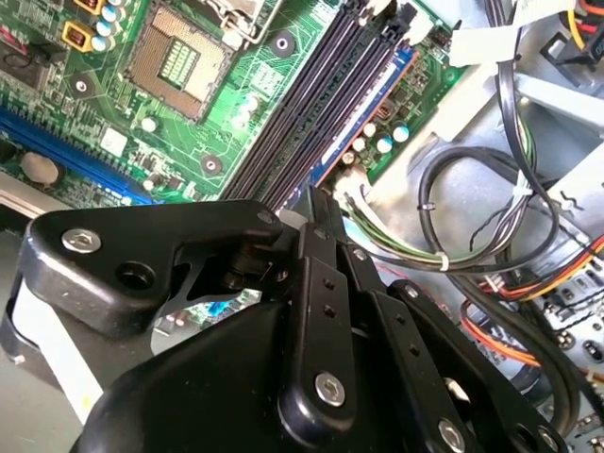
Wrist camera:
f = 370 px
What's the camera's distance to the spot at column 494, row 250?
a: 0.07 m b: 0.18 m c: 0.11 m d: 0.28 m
b: 0.18 m
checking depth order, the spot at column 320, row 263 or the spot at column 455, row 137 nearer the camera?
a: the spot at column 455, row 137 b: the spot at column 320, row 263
b: the spot at column 320, row 263
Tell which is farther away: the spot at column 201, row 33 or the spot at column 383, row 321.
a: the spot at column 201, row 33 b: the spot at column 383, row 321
a: the spot at column 201, row 33
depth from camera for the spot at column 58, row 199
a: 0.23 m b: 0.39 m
a: 0.23 m
